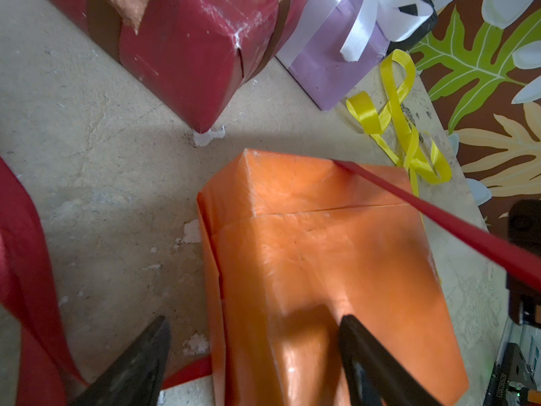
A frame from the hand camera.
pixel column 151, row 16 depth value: 11.4 cm.
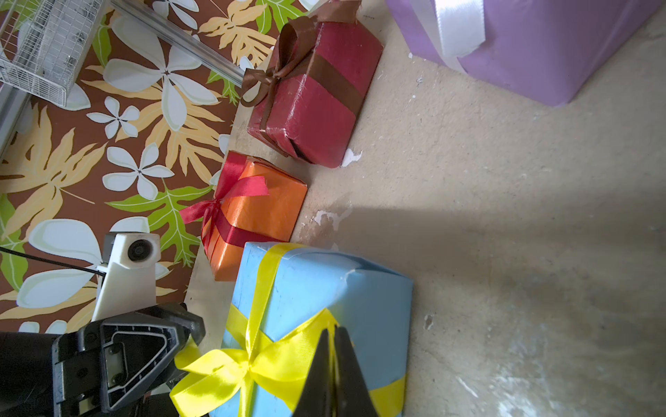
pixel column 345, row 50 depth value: 23.2 cm.
